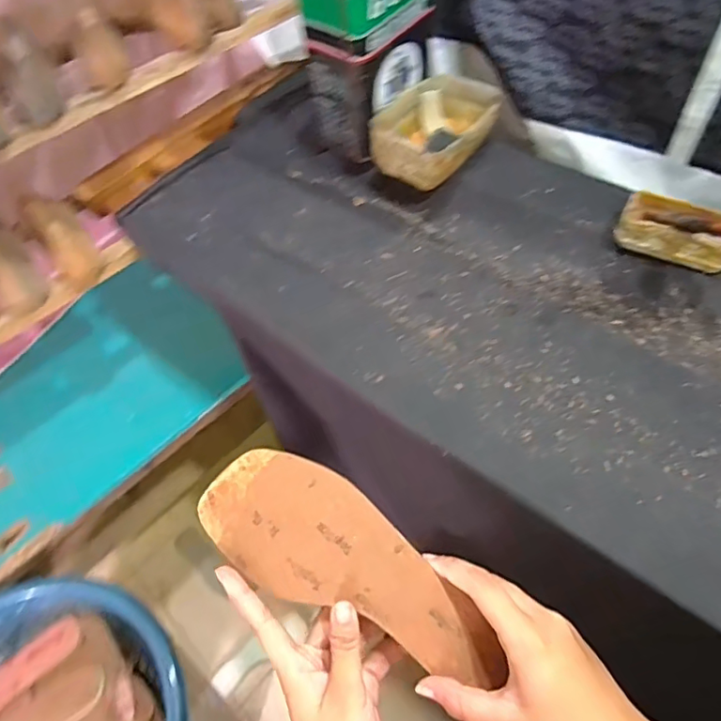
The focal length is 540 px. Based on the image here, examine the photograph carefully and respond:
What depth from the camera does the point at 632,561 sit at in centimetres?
46.4

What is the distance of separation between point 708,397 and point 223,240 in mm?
577

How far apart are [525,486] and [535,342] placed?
6.58 inches

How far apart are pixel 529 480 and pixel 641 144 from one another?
60.8 centimetres

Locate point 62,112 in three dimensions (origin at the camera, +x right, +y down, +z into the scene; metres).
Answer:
(-0.336, -0.280, 0.584)

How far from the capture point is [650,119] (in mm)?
787

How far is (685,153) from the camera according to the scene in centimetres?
79.0

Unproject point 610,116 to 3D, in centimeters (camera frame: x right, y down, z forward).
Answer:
(38.7, -37.9, 82.7)

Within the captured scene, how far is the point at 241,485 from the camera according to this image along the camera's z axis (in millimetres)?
377

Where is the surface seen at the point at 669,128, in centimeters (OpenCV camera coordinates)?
(44.7, -33.8, 77.6)

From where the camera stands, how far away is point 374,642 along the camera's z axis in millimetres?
378

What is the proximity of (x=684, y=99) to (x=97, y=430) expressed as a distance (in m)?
0.99

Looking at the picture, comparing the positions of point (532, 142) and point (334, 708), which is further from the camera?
point (532, 142)

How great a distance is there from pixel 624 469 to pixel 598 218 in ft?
1.26

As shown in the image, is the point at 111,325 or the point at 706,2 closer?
the point at 706,2

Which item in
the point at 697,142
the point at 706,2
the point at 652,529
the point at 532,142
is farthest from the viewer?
the point at 532,142

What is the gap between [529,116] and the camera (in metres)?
0.89

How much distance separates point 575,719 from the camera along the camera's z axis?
12.17 inches

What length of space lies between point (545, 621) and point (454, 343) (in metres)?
0.32

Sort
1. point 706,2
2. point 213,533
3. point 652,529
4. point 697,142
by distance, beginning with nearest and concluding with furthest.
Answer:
point 213,533 → point 652,529 → point 706,2 → point 697,142

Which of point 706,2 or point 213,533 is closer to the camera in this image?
point 213,533

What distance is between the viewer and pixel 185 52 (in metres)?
0.65

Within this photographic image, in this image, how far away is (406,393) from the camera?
0.56 m
